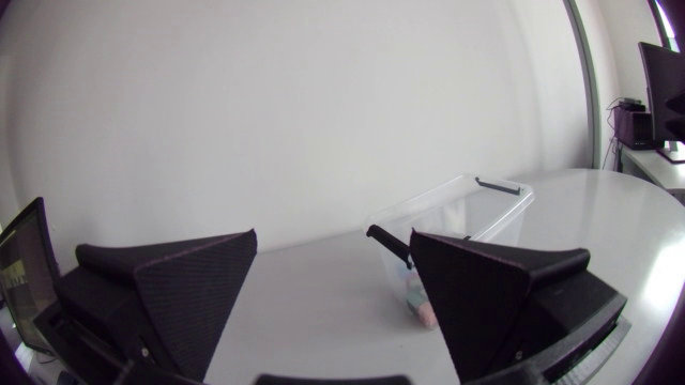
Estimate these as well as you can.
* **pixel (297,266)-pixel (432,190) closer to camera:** pixel (432,190)
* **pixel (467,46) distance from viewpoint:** 64.5 cm
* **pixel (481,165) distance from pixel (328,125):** 55.5 cm
